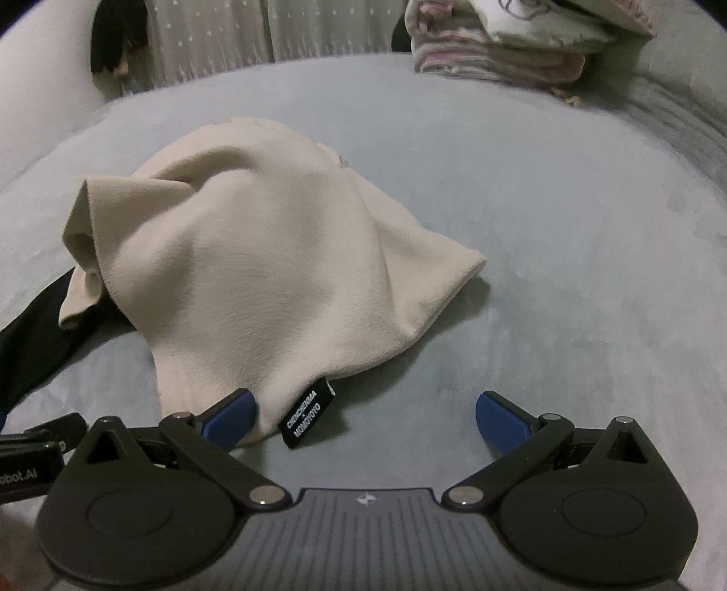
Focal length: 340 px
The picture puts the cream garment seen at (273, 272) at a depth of 6.0 in.
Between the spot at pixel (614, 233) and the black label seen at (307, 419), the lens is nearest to the black label seen at (307, 419).
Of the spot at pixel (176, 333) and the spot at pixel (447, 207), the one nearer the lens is the spot at pixel (176, 333).
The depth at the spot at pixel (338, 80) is 24.5 in.
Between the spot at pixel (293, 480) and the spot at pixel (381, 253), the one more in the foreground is the spot at pixel (293, 480).
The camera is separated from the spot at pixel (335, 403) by 5.9 in.
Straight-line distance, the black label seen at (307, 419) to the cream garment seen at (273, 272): 2.7 in.
